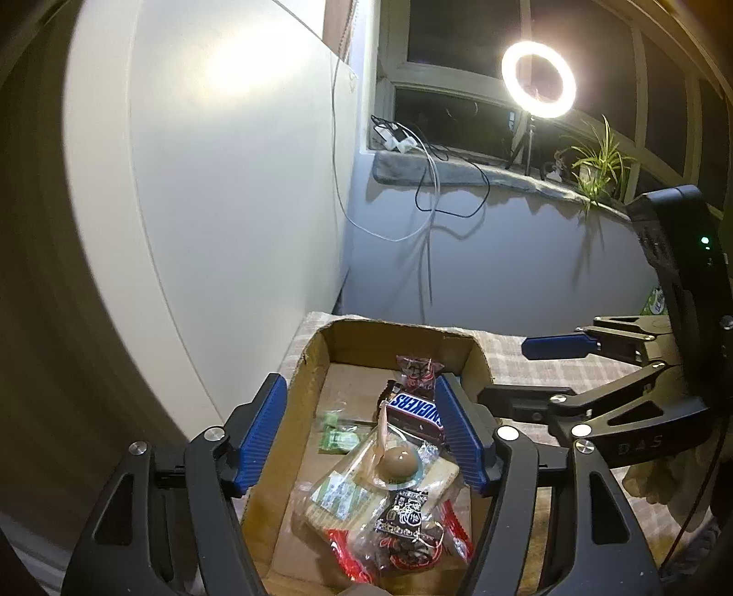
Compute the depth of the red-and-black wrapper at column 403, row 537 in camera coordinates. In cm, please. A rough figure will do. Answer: Around 12 cm
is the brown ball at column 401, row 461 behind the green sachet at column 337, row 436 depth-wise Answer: No
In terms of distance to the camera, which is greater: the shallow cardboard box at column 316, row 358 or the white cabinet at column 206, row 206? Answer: The shallow cardboard box
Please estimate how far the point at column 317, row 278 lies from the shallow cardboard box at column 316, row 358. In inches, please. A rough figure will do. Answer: Around 9 in
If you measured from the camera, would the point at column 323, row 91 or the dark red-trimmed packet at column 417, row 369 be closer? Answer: The dark red-trimmed packet at column 417, row 369
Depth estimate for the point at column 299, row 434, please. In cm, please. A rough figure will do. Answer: Around 22 cm
